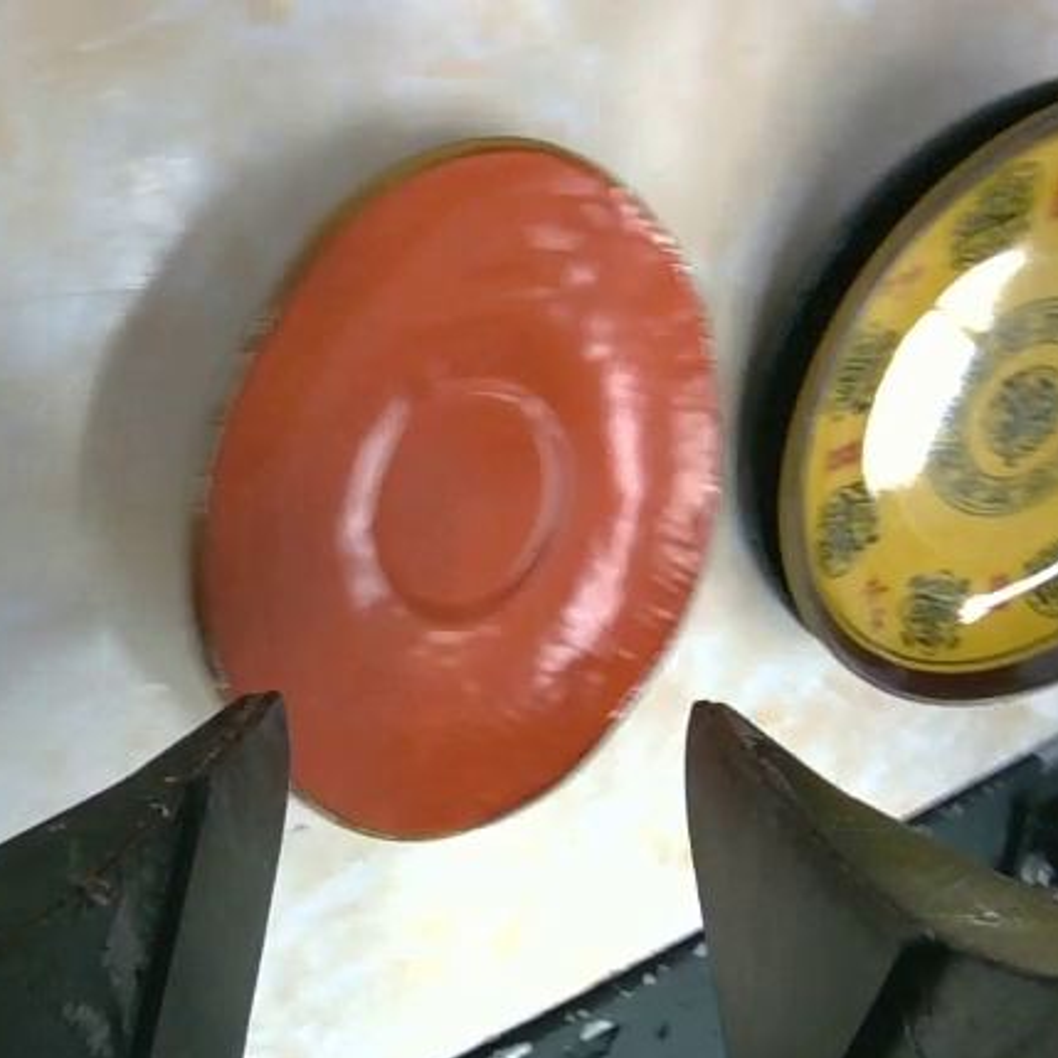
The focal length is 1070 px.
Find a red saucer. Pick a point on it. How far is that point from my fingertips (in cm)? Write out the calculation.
Where the fingertips would meet: at (479, 731), depth ≈ 14.9 cm
Red saucer: at (464, 492), depth ≈ 18.7 cm
Ahead = object depth - fingertip depth = 18.7 - 14.9 = 3.8 cm
Right of the fingertips ≈ -0.2 cm
Down from the fingertips ≈ -3.7 cm
Total distance = √(ahead² + right² + down²) = √(3.8² + (-0.2)² + (-3.7)²) = 5.3 cm
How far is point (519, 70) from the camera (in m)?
0.180
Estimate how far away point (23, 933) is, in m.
0.070
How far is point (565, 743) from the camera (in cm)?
21.4
